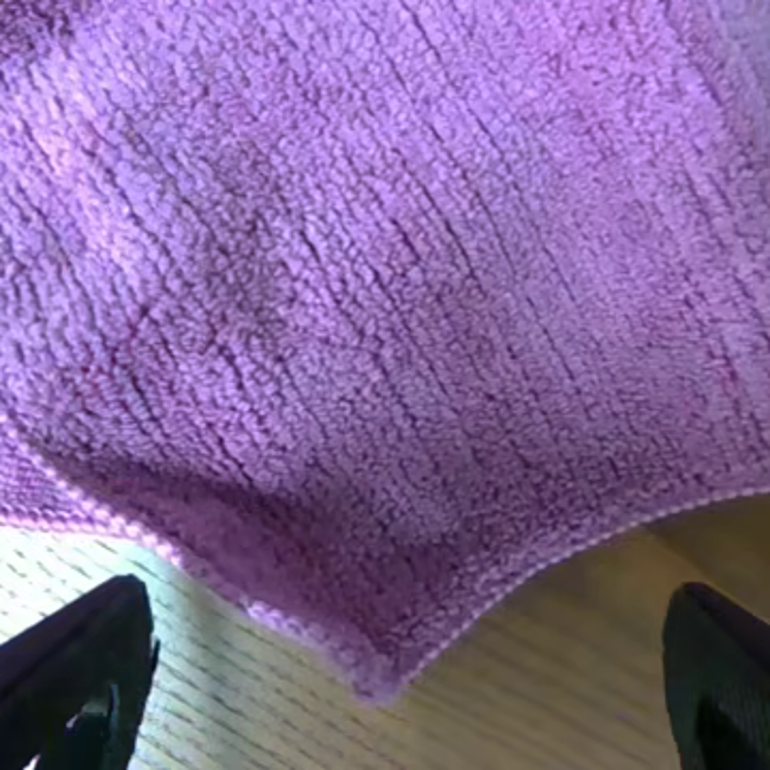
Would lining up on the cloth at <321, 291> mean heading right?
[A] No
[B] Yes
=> [A]
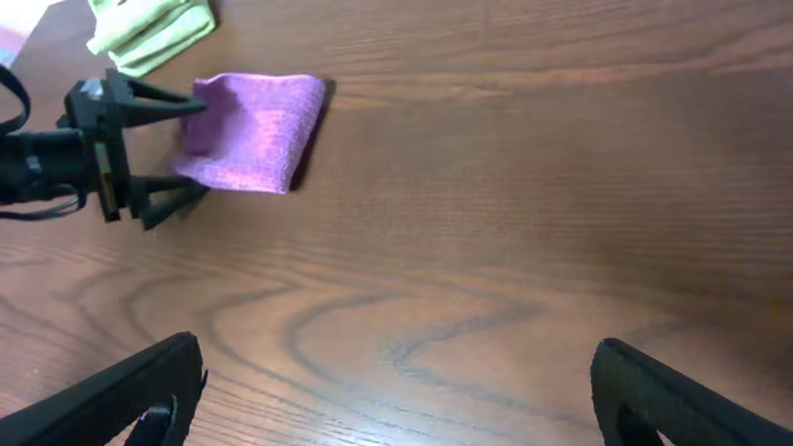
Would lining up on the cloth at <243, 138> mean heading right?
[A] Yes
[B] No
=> [B]
